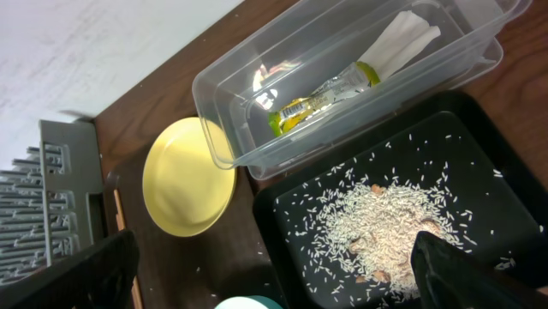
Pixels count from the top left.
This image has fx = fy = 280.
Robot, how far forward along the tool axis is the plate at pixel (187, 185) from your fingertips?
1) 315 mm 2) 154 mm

1)

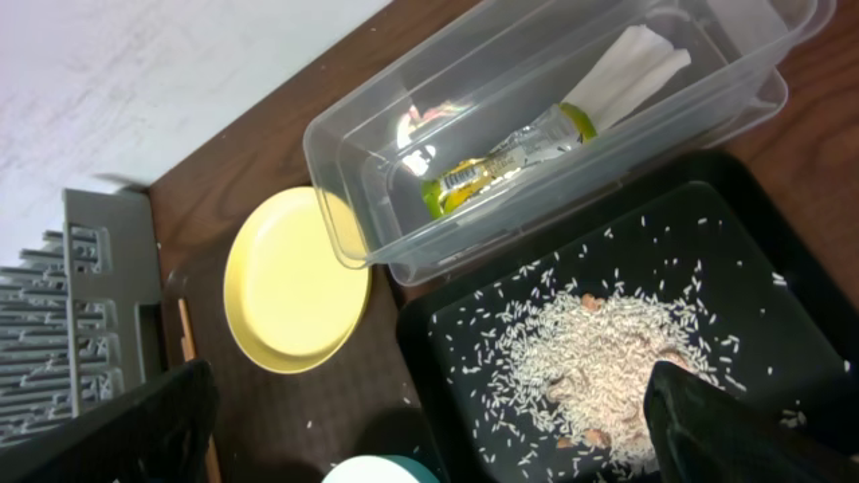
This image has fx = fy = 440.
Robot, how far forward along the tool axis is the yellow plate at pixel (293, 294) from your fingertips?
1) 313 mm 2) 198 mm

1)

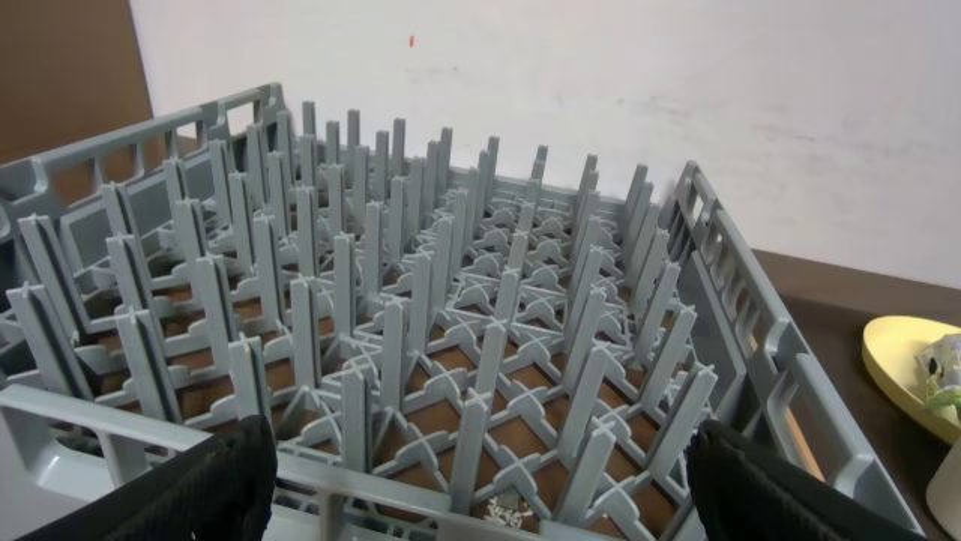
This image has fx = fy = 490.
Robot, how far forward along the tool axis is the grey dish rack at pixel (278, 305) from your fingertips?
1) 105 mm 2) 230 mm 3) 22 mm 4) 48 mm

2)

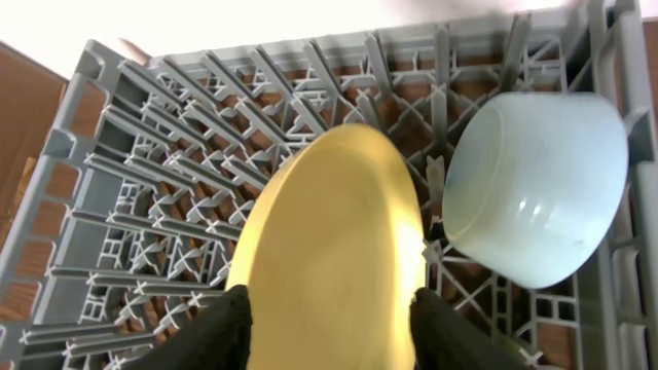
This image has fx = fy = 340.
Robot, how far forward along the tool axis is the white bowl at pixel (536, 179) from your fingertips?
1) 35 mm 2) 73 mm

2)

